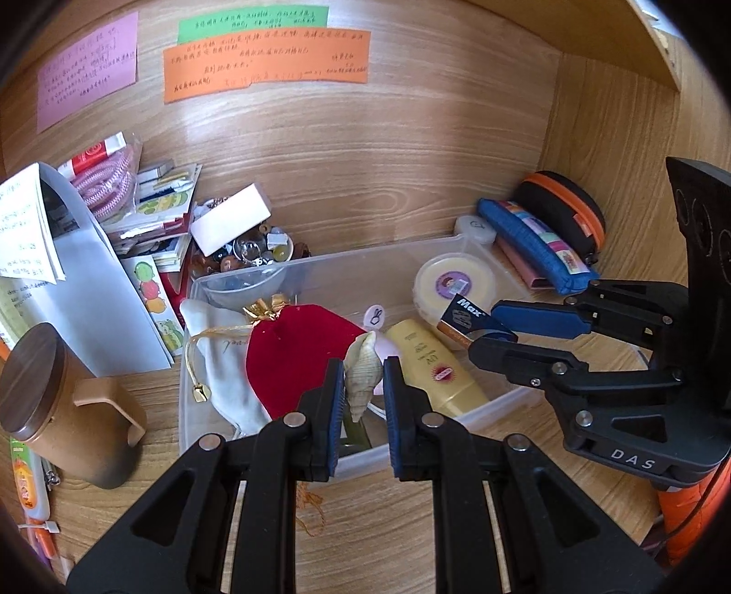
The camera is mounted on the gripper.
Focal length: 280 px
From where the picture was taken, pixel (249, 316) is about 17.5 cm away.
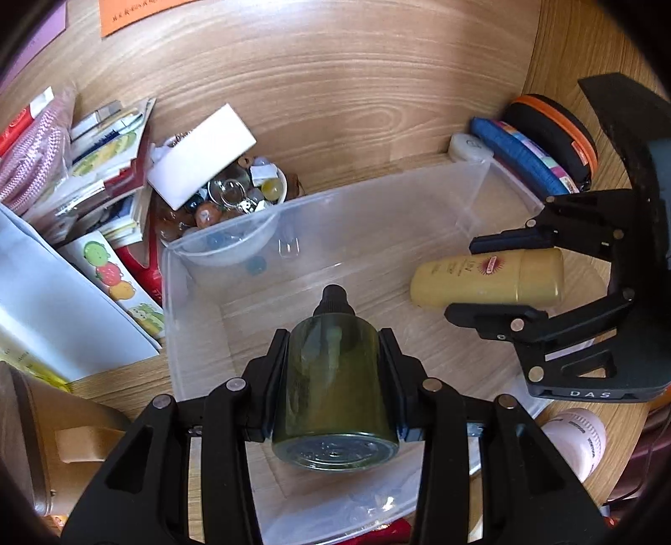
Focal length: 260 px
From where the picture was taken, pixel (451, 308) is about 13.6 cm away.
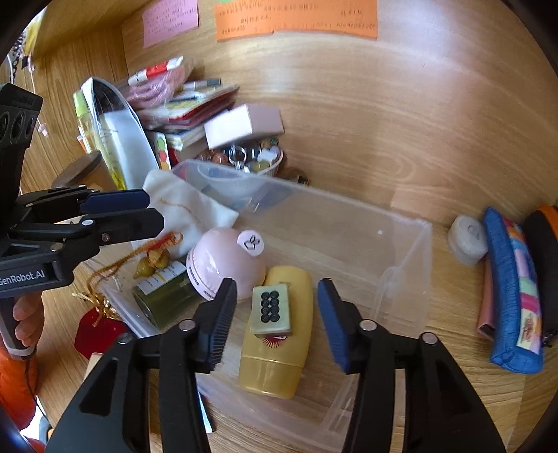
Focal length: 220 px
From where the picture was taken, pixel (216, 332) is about 7.4 cm away.
